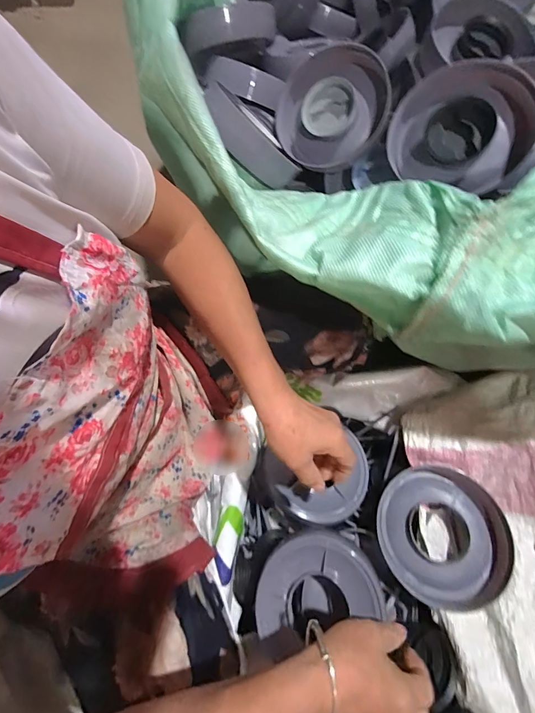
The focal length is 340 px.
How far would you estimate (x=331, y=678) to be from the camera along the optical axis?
33.3 cm

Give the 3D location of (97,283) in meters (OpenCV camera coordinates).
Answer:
(-0.118, -0.055, 0.231)

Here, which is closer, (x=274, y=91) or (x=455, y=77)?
(x=455, y=77)

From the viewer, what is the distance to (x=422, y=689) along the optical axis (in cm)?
34.9

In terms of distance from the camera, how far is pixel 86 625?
0.399 meters

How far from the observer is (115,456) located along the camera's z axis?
0.308 m

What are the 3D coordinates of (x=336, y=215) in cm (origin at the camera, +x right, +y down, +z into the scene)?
(8.6, -18.1, 40.1)

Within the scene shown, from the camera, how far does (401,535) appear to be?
50.8 centimetres

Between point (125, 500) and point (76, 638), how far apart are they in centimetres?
13.3

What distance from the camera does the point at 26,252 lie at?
0.186 m

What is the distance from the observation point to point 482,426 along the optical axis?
0.500 m

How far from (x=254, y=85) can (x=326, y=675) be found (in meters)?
0.703

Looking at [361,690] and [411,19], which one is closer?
[361,690]

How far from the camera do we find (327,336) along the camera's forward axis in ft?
1.323

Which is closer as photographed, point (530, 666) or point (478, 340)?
point (478, 340)

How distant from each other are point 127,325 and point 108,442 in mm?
99

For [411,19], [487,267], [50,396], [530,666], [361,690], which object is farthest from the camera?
[411,19]

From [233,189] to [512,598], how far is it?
23.00 inches

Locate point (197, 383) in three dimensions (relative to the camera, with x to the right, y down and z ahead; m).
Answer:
(-0.093, 0.026, 0.457)

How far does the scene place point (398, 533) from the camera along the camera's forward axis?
0.509 meters

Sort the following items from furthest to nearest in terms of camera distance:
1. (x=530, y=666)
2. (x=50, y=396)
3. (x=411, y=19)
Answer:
(x=411, y=19)
(x=530, y=666)
(x=50, y=396)

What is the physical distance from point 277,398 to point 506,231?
256mm

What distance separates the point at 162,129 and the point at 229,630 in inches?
26.63
